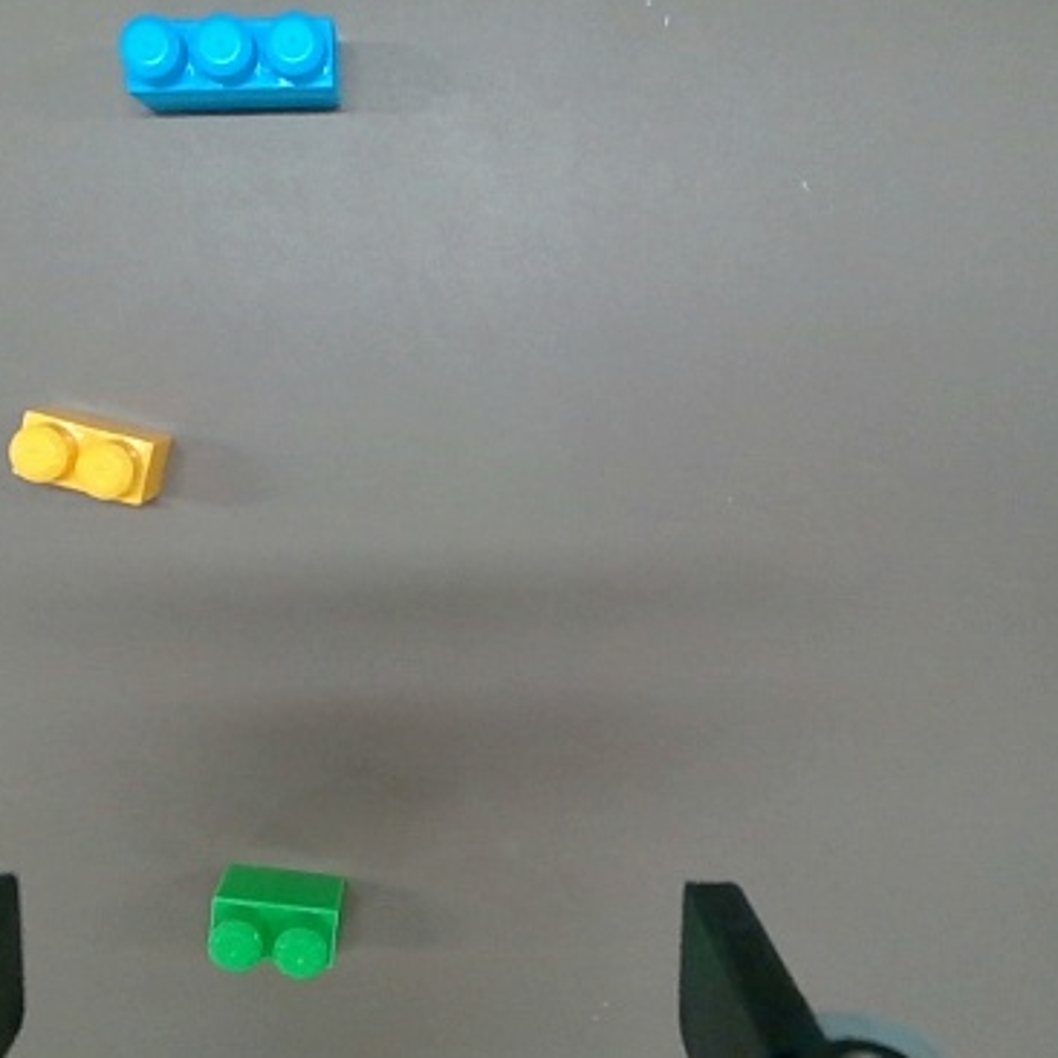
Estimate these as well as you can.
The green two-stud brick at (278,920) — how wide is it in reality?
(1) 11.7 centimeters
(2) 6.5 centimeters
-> (2)
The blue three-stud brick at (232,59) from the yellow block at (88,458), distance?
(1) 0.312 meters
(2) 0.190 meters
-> (2)
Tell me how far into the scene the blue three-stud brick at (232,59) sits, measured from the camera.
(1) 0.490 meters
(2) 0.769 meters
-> (1)
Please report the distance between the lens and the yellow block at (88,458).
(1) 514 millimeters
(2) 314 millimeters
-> (1)
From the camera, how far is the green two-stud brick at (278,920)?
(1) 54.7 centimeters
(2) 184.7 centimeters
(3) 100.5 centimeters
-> (1)
